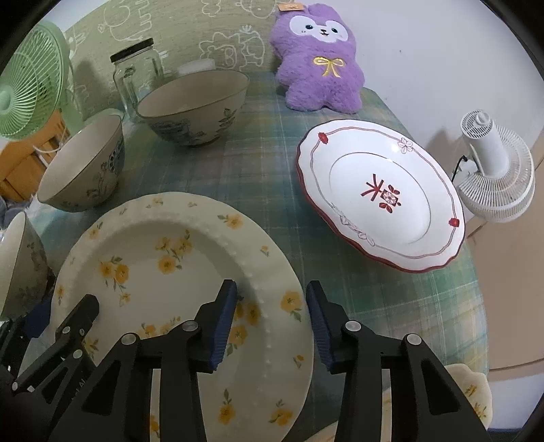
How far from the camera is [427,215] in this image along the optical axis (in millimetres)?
168

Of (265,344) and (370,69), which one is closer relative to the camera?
(265,344)

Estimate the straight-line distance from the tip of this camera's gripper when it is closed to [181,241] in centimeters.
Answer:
7.3

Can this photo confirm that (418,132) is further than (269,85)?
Yes

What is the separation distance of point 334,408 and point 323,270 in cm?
10.6

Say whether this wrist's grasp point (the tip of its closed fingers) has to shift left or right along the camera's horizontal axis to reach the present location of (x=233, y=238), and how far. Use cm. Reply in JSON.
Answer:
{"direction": "left", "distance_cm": 2.4}

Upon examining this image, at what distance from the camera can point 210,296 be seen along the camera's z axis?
13.1 centimetres

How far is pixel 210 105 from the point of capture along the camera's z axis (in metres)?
0.150

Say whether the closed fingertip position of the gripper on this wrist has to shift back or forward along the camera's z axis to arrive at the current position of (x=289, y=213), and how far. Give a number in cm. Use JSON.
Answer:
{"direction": "forward", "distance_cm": 4.7}

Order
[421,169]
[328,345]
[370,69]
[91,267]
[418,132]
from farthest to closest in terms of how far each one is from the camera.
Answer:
1. [418,132]
2. [370,69]
3. [421,169]
4. [91,267]
5. [328,345]

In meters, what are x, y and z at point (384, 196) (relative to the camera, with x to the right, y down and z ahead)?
(0.110, -0.036, 0.180)

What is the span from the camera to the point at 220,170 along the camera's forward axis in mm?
202

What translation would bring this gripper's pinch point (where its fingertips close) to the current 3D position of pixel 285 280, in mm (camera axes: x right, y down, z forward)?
(7, -10, -14)

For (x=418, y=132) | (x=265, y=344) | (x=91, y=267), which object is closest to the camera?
(x=265, y=344)

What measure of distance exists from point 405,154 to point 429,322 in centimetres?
18.1

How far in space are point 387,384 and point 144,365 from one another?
14.7 cm

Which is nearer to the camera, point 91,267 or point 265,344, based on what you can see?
point 265,344

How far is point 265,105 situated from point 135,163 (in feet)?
0.658

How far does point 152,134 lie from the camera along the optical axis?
0.246 meters

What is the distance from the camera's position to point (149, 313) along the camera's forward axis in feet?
0.415

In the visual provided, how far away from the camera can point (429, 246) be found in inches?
5.43

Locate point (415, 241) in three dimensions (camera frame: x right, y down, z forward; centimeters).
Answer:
(12.8, 0.8, 15.2)

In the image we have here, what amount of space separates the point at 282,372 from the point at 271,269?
0.191ft

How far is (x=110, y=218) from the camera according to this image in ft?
0.443

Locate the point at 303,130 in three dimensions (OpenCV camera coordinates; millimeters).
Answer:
(41, -128, 237)

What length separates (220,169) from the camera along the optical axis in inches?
7.98

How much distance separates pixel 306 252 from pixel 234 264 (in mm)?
60
